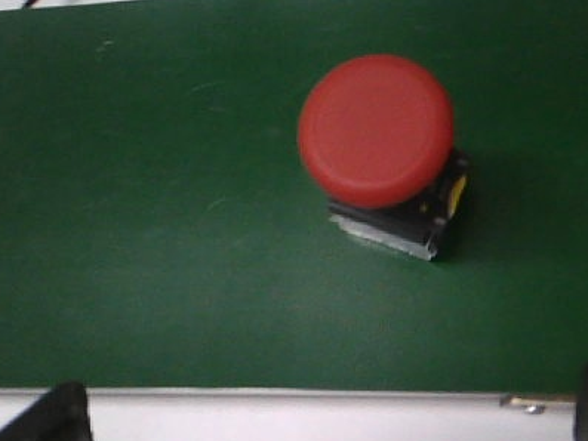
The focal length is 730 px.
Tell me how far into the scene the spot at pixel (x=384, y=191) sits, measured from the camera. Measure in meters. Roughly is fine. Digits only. 0.17
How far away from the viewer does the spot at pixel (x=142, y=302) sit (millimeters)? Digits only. 257
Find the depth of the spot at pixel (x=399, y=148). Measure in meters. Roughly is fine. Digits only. 0.17
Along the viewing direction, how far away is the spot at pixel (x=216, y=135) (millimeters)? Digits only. 267
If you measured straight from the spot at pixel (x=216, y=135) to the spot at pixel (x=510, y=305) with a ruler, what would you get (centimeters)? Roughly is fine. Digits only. 12
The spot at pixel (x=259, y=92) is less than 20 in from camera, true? Yes.
